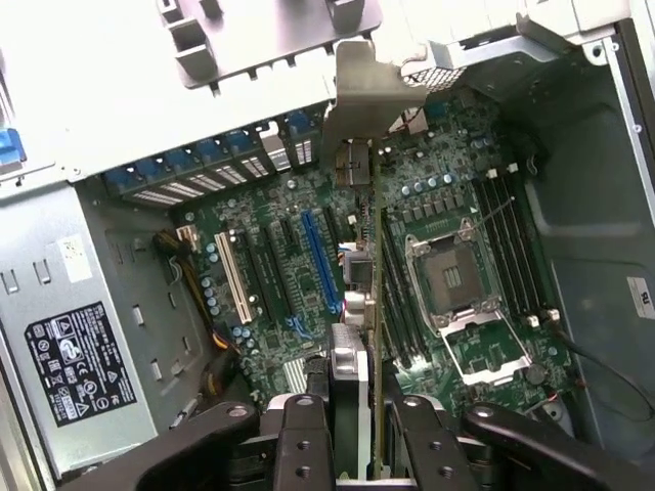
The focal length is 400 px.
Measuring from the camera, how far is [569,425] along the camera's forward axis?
411mm

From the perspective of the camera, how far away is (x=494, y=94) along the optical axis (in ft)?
1.061

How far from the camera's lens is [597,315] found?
338 mm

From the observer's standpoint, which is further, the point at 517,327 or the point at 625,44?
the point at 517,327

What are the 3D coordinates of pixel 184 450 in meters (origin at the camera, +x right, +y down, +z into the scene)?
(-0.029, 0.042, 0.083)

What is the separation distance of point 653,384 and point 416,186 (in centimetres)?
23.9

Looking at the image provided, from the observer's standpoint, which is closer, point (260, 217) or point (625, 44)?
point (625, 44)

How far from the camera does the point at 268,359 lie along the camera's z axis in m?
0.385

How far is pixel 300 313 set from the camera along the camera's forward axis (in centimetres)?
38.4

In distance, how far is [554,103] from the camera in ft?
1.012

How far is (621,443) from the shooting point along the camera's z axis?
35.9cm

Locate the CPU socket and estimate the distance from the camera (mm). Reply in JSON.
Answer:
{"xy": [449, 271], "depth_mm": 385}

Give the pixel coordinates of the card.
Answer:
[376, 267]

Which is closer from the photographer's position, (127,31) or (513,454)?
(513,454)

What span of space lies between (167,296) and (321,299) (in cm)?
13.8

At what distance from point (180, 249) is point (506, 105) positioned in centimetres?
31.4

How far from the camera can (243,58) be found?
39.3 centimetres

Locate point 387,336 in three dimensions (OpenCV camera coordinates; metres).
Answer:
(0.058, 0.082, 0.384)

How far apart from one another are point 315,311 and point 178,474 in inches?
11.94
